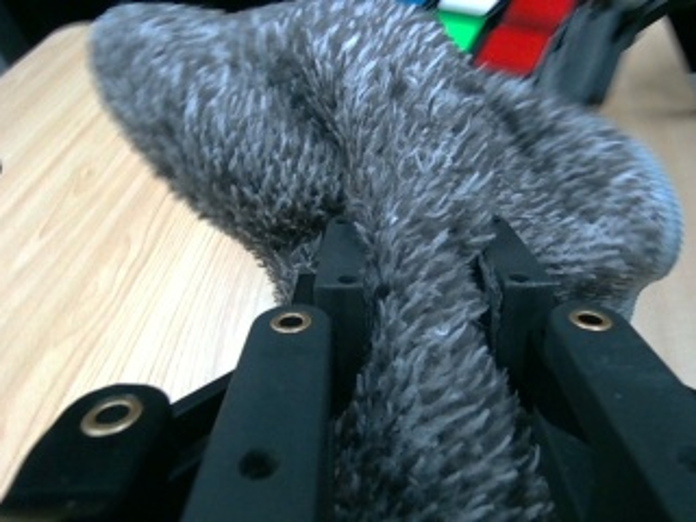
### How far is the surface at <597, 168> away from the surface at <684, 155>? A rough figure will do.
22 cm

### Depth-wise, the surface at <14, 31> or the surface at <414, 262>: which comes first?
the surface at <414, 262>

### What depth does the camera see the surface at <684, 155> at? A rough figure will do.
The surface at <684, 155> sits about 27 cm away.

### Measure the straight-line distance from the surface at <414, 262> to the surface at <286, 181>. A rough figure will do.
I get 4 cm.

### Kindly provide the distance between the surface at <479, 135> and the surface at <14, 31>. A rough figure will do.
I get 161 cm.

